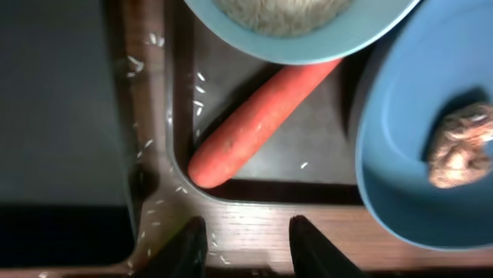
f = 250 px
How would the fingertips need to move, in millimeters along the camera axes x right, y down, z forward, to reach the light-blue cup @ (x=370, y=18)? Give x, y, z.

(58, -90, 21)

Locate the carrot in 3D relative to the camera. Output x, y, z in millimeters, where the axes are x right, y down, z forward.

(-10, 4, 153)

